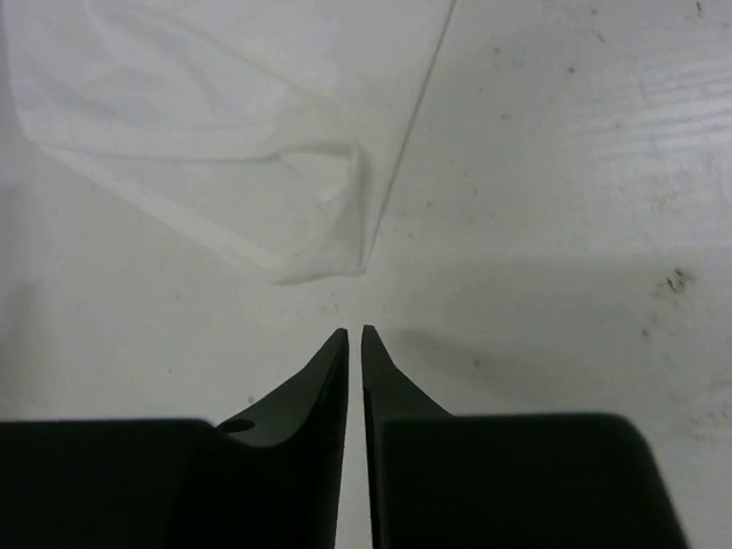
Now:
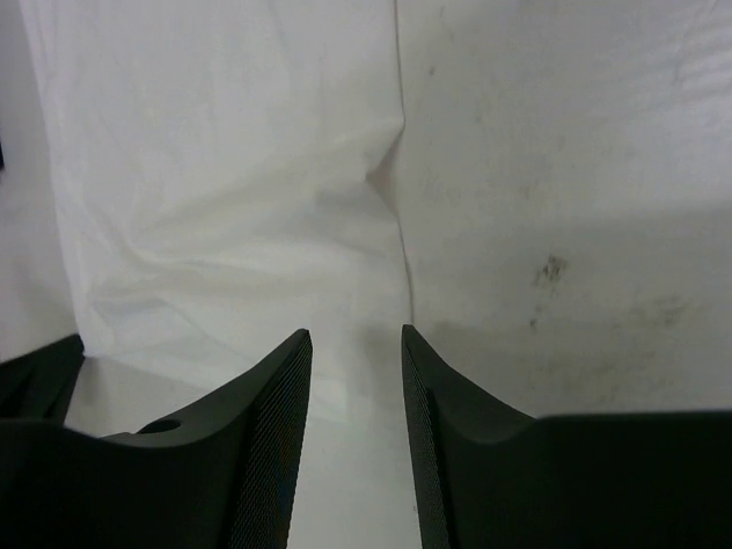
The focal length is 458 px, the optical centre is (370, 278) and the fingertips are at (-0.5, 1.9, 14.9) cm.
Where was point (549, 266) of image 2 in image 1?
[674, 278]
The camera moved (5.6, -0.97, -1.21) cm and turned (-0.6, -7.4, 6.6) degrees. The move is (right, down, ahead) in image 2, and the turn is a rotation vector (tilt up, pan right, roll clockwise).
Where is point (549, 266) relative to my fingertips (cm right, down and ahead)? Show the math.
In image 1: (674, 278)
Lens distortion: small
Without the rotation = (674, 278) rotated by (0.6, 7.4, -6.6) degrees = (765, 231)
Disparity in x = 765 − 549 = 216 px
Pixels from centre = 765 − 370 = 395 px
Depth = (focal length × move right − pixels from centre × move ahead) / disparity = (458 × 5.6 − 395 × (-1.21)) / 216 = (2564.8 − (-477.95)) / 216 = 3042.75 / 216 = 14.1 cm
Right of the camera = (x − centre x) × depth / focal length = (549 − 370) × 14.1 / 458 = 5.5 cm
Down from the camera = (y − centre y) × depth / focal length = (266 − 278) × 14.1 / 458 = -0.4 cm
From the fingertips = (right, down, depth) − fingertips = (5.5, -0.4, 14.1) − (-0.5, 1.9, 14.9) = (6.0, -2.3, -0.8) cm
Between the fingers? no
